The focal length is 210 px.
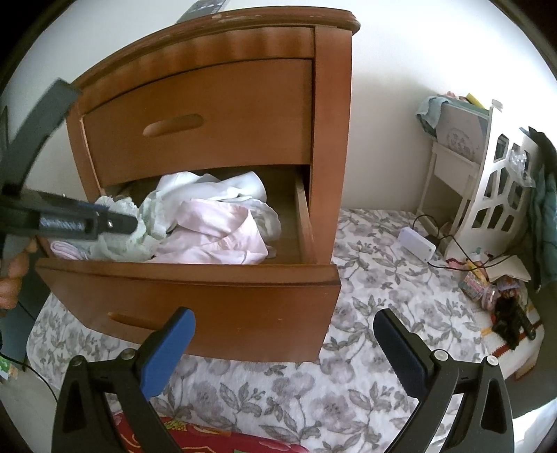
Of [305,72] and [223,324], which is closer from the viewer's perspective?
[223,324]

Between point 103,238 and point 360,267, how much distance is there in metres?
0.50

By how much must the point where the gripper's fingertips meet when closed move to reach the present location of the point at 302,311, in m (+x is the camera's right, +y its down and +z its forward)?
(0.013, 0.010, 0.018)

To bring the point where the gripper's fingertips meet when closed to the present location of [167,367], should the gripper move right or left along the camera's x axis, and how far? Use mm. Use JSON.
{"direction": "left", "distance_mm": 52}

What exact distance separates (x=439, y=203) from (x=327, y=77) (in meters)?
0.74

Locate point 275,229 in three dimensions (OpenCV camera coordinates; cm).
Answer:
(-0.9, -2.1, 27.5)

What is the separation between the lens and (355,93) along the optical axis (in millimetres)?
481

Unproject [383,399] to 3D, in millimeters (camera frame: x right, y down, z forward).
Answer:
(170, 258, 259)

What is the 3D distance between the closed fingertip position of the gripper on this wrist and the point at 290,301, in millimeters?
12

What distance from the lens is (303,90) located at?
0.21m

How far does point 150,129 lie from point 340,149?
272mm

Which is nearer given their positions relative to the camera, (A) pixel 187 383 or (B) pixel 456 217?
(A) pixel 187 383

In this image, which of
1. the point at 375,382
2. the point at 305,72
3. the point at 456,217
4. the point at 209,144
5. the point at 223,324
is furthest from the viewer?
the point at 456,217

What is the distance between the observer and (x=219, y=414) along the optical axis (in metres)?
0.25

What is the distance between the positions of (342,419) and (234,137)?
445 millimetres

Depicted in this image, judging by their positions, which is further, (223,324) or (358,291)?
(358,291)

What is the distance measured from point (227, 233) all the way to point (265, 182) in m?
0.21

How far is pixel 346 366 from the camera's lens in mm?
317

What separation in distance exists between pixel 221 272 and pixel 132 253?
0.436ft

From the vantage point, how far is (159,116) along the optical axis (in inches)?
8.77

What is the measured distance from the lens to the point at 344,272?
0.48m

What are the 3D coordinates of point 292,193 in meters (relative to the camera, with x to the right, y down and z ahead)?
(0.020, -0.101, 0.408)

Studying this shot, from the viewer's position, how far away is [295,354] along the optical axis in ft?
0.66

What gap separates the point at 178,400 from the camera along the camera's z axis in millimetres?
262

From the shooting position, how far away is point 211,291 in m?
0.14

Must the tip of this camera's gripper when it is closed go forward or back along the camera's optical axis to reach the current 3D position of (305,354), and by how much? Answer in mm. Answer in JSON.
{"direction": "forward", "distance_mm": 74}

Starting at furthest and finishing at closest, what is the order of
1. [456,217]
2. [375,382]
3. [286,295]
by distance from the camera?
[456,217] > [375,382] > [286,295]
